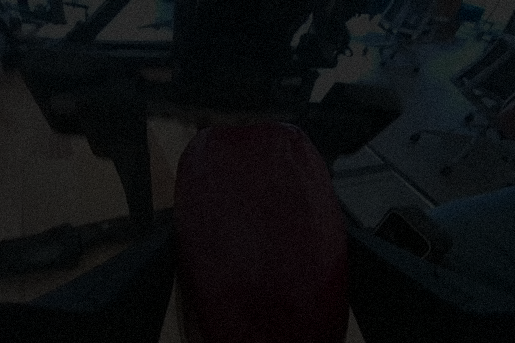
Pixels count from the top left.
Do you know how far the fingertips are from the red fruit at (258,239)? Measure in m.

approximately 0.028 metres

